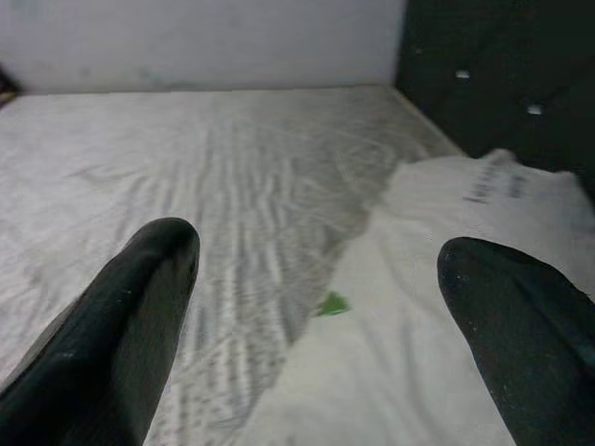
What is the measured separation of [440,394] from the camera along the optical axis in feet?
1.080

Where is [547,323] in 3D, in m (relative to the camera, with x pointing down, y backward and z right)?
(0.017, -0.066, 0.042)

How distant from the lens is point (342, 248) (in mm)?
692

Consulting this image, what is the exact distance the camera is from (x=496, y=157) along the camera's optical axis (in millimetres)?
647

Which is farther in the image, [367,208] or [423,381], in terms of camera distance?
[367,208]

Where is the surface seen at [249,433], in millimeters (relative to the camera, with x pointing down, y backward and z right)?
(236, -434, -55)

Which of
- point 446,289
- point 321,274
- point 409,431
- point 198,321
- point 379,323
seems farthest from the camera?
point 321,274

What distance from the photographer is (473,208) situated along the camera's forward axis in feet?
1.657

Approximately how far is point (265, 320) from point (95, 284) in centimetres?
50.6

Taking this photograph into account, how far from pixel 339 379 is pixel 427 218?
9.62 inches

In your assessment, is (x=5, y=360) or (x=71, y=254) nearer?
(x=5, y=360)

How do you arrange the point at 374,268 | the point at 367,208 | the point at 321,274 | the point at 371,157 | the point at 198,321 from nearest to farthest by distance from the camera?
1. the point at 374,268
2. the point at 198,321
3. the point at 321,274
4. the point at 367,208
5. the point at 371,157

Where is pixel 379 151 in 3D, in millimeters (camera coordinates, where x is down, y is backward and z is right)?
(-183, -989, 208)

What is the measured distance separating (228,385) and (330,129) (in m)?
0.779

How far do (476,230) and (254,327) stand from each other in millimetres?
319

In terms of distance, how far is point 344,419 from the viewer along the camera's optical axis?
0.349 m

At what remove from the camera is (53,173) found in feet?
2.849

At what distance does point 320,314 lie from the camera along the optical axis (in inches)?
17.29

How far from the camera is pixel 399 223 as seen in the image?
19.94 inches

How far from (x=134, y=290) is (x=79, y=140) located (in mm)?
1095

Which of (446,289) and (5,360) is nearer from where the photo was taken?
(446,289)

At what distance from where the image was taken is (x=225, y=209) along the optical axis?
30.47 inches

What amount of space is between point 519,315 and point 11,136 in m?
1.244
